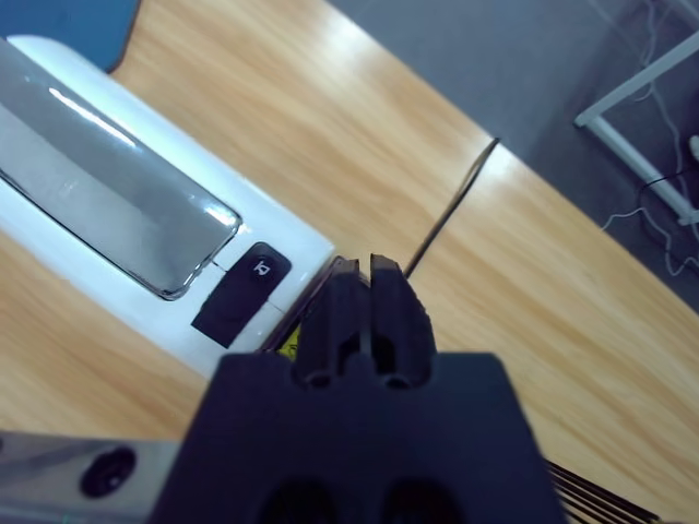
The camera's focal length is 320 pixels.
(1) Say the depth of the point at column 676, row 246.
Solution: 1479 mm
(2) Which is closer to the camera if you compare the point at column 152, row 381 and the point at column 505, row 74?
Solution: the point at column 152, row 381
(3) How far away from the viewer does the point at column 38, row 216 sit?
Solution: 138 mm
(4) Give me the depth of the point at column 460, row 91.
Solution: 1356 mm
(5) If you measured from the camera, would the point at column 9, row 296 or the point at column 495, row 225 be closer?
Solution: the point at column 9, row 296
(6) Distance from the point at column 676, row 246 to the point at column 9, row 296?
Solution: 2175 mm
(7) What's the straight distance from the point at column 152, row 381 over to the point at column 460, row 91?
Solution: 1500 mm
